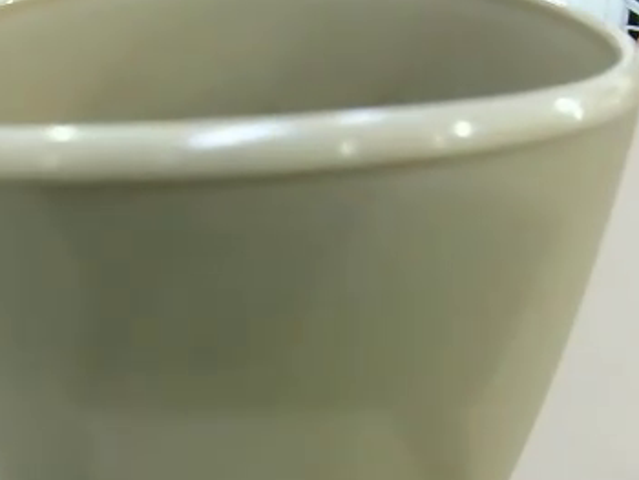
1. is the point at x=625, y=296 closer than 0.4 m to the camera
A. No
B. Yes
B.
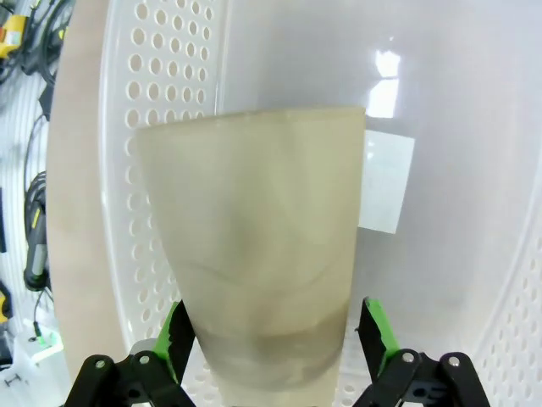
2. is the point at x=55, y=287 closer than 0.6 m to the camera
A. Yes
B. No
A.
